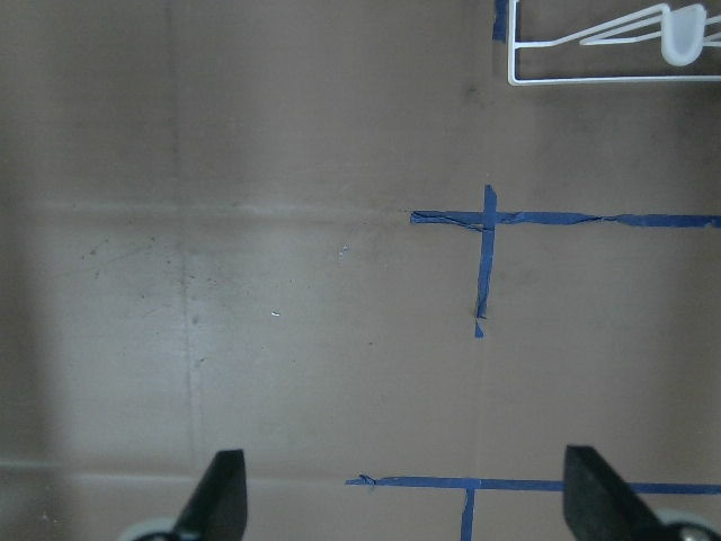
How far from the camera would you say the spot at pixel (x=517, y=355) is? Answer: 44.8 cm
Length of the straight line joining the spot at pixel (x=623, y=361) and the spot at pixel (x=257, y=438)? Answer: 32.6 cm
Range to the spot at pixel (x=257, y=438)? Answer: 47.0 cm
